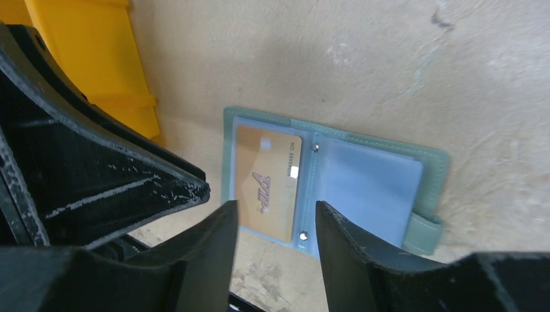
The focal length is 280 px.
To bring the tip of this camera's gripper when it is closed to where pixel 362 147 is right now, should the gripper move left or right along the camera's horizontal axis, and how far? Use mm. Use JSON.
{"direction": "right", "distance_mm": 52}

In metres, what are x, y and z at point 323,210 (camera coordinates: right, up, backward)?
(0.019, -0.023, -0.126)

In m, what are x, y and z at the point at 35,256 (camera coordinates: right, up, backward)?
(-0.029, -0.011, -0.033)

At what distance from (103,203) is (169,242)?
7.9 centimetres

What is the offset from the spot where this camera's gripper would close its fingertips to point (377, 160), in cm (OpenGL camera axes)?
(6.0, 2.6, -1.9)

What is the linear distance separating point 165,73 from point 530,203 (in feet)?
0.91

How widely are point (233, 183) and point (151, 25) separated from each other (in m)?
0.16

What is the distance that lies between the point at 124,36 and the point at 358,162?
23.1 centimetres

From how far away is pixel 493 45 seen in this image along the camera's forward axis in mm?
137

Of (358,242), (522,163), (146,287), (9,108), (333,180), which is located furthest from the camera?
(333,180)

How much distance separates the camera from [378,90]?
0.552ft

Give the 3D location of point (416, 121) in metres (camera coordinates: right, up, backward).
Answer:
(0.079, 0.022, -0.163)

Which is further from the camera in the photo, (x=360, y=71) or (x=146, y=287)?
(x=360, y=71)

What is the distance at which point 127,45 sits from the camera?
251 millimetres

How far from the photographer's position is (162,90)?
0.852 ft

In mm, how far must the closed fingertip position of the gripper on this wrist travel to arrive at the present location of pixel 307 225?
69

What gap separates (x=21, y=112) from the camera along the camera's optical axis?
0.362ft

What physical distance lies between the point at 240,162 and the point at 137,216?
3.52 inches

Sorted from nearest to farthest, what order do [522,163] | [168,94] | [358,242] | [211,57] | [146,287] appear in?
[146,287] → [358,242] → [522,163] → [211,57] → [168,94]

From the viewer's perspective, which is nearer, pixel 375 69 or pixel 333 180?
pixel 375 69

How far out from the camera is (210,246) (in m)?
0.09

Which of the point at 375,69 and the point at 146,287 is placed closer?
the point at 146,287

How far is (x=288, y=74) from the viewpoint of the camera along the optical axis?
0.638ft

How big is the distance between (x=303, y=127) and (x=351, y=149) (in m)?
0.04

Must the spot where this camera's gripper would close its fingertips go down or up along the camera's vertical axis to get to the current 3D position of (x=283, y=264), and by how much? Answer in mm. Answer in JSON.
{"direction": "down", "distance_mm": 65}

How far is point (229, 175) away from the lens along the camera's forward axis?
24.1 cm

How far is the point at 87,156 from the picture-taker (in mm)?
131
